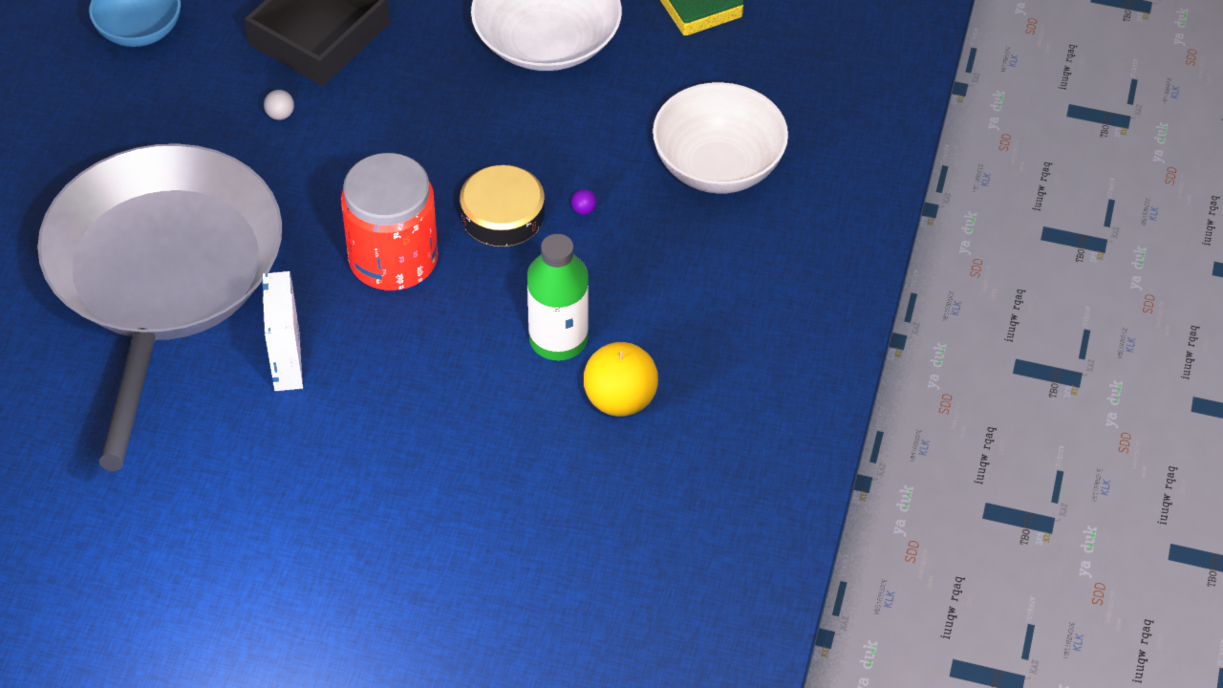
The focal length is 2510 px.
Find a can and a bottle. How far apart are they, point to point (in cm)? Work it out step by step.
Can: pixel (502, 205), depth ≈ 251.7 cm
Bottle: pixel (557, 300), depth ≈ 236.9 cm
Gap across the image ≈ 11.4 cm
Depth gap = 251.7 - 236.9 = 14.8 cm
Total distance = √(gap across the image² + depth gap²) = √(11.4² + 14.8²) = 18.7 cm
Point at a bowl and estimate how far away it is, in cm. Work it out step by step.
Location: (546, 30)
Edge pixels: (479, 35), (613, 35)
Span in pixels = 613 - 479 = 134 px
True span ≈ 14.4 cm
Depth = focal length × true span / span in pixels = 2510 × 14.4 / 134 = 269.7 cm
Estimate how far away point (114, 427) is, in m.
2.31
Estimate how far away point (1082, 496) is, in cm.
330.4
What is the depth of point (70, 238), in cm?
251.4
